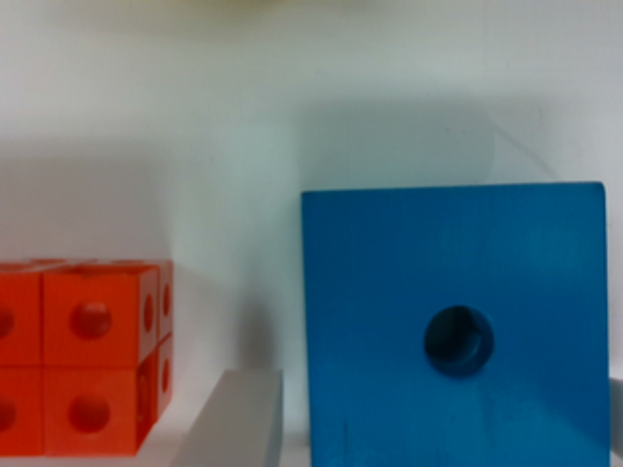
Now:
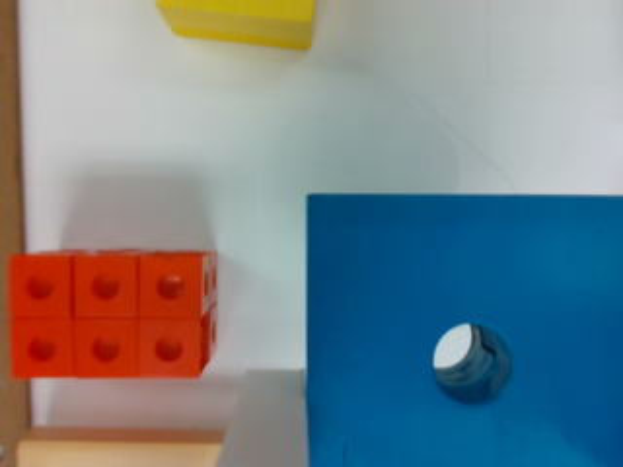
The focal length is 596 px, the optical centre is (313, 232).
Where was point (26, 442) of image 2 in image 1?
out of view
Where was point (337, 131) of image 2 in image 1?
[338, 94]
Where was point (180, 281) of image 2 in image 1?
[105, 311]
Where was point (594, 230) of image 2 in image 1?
moved
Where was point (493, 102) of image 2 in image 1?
[552, 54]
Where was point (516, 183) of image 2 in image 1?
[583, 167]
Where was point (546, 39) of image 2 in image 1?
out of view
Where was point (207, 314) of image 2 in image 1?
[152, 355]
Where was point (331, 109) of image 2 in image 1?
[330, 64]
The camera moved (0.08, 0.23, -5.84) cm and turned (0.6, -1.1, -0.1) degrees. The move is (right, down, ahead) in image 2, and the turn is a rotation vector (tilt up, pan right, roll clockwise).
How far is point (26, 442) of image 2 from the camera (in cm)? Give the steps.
In image 1: out of view, so can't triangulate
Depth ≈ 19.9 cm
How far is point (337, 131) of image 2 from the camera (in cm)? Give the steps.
In image 1: (338, 94)
Lens distortion: small
Corrected for the turn = (338, 94) rotated by (-0.6, 1.1, 0.1) degrees = (350, 100)
Shift in y = 100 − 131 = -31 px
Pixels from centre = 100 − 232 = -132 px
Depth = (focal length × move down − pixels from centre × move ahead) ÷ shift = (596 × 0.23 − (-132) × (-5.84)) ÷ (-31) = (137.08 − 770.88) ÷ (-31) = -633.8 ÷ (-31) = 20.4 cm
